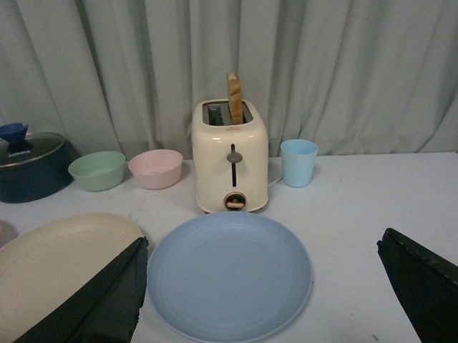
How far left or right should I steer the arm to line up with the beige plate located at (58, 265)?
A) 268 mm right
B) 268 mm left
-> B) 268 mm left
Is the fingertip distance to the blue plate located at (229, 274) shorter than 200 mm?
A) No
B) Yes
-> A) No
What's the along-axis gap between the gripper tips and the beige plate located at (58, 265)?
A) 50 mm
B) 23 mm
C) 225 mm
D) 106 mm
-> C) 225 mm
How should the TCP move vertically in its camera image, up or down, to point straight at the beige plate located at (58, 265)?
A) up
B) down
-> B) down
